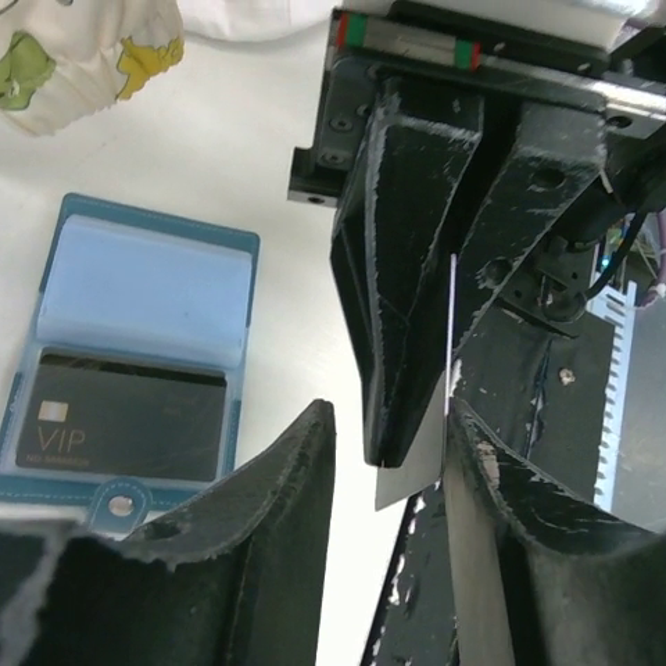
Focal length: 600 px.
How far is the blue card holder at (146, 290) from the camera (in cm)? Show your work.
True size ≈ 10.2 cm
Edges: (27, 341), (240, 398)
Size in the image = √((240 - 27)² + (398 - 341)²) = 220 px
Depth = focal length × true size / size in the image = 600 × 10.2 / 220 = 27.8 cm
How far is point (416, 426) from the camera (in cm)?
18.5
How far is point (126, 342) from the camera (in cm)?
29.2
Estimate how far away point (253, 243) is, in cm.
34.3
